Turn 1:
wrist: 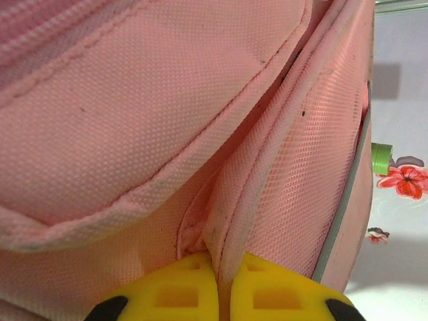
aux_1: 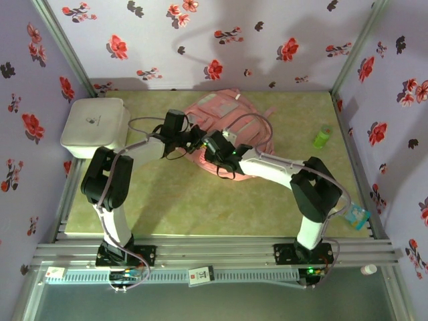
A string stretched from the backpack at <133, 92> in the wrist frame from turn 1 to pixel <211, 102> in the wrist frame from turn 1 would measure 0.8 inches.
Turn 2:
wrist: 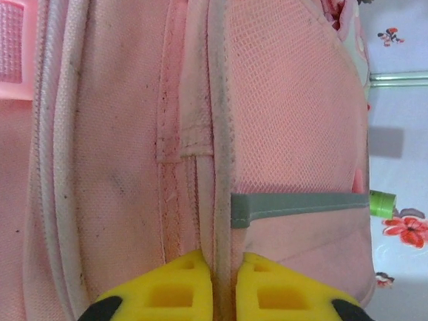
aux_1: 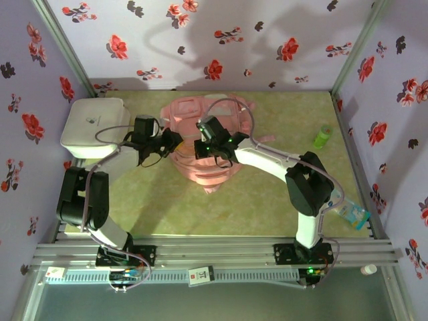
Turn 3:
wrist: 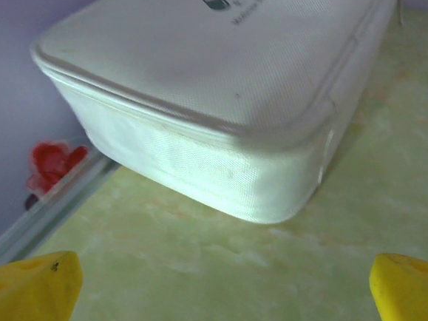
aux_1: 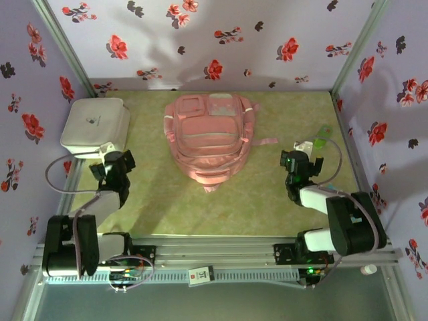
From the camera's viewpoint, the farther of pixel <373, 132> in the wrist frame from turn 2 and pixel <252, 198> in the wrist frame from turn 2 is pixel <373, 132> in the wrist frame from turn 2.
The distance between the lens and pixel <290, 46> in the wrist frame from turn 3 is 7.3 inches.
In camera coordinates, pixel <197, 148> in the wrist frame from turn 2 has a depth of 3.2 inches.
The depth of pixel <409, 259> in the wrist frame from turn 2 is 25.7 inches.
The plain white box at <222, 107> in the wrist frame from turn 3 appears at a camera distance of 6.1 inches.
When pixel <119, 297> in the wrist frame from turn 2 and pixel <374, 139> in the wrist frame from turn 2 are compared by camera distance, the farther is pixel <374, 139> in the wrist frame from turn 2.
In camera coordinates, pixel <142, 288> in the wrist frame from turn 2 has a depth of 2.7 inches.
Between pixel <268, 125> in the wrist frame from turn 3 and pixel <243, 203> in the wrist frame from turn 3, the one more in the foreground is pixel <268, 125> in the wrist frame from turn 3.
